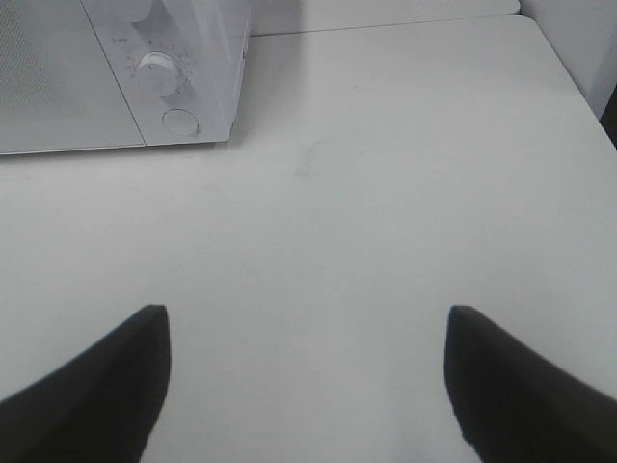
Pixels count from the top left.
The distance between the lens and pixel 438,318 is 38 cm.
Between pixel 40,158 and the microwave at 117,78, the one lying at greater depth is pixel 40,158.
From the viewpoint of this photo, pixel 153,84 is 45 cm away.
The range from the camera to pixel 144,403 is 10 cm.
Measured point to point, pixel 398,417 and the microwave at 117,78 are 39 cm apart.
